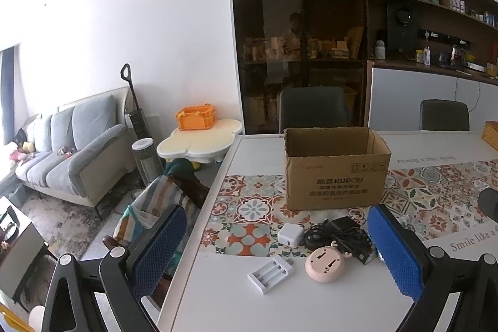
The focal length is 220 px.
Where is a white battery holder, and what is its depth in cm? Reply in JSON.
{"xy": [271, 274], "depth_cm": 34.9}
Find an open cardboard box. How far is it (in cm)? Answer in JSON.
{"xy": [335, 176], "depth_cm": 44.7}
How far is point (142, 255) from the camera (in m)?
0.065
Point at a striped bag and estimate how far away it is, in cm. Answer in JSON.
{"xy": [151, 208], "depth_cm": 46.1}
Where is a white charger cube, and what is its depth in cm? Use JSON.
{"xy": [290, 235], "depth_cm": 40.7}
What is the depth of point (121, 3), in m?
1.368
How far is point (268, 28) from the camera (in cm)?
125.1
